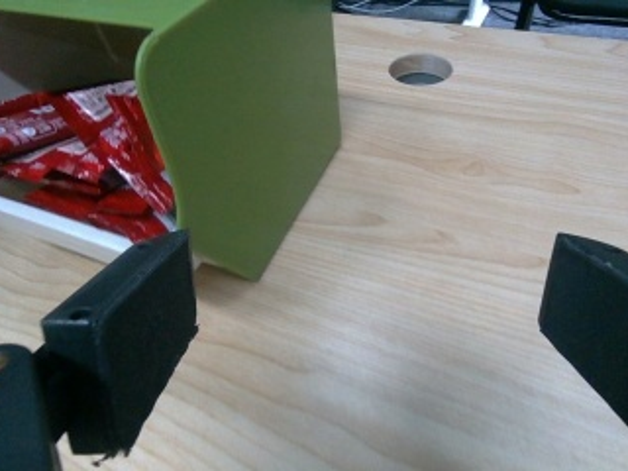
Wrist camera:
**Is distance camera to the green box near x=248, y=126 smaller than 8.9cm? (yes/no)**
No

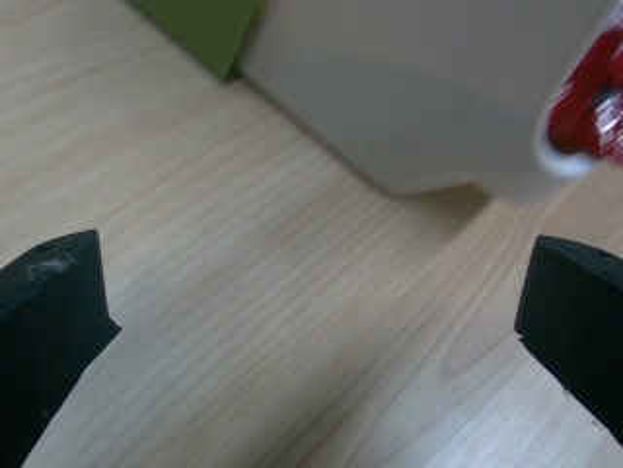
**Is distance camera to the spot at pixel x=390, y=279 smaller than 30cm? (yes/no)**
Yes

